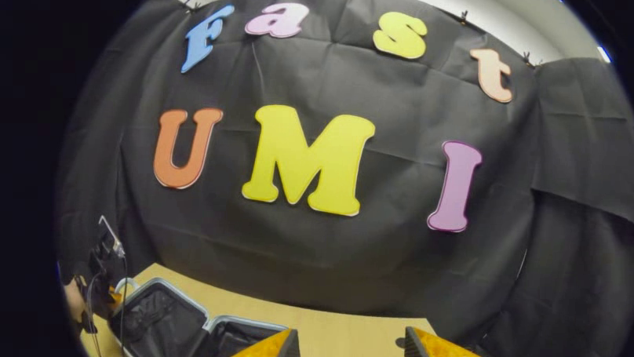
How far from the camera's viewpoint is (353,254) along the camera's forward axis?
0.75m

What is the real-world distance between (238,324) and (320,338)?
0.25 metres

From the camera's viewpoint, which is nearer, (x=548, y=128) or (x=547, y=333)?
(x=547, y=333)

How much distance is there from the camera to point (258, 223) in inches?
30.85

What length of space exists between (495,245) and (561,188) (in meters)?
0.40

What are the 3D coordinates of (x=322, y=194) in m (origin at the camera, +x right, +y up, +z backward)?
(0.016, -0.053, -0.762)

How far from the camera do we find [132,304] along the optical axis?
20.97 inches

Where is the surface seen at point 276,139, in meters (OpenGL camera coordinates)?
(-0.123, 0.141, -0.781)

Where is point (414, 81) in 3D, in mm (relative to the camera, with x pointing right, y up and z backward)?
(298, 378, -755)

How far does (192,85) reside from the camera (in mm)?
837

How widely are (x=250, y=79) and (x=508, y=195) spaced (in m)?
1.02

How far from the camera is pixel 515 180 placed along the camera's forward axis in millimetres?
776

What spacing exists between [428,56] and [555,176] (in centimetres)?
70.5

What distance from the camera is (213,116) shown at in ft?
2.69

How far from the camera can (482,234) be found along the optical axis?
0.76 meters

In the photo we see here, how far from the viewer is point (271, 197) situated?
2.573ft

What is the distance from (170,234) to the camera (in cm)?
82.7

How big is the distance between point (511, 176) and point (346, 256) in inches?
27.94

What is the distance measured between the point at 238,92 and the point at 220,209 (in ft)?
1.48
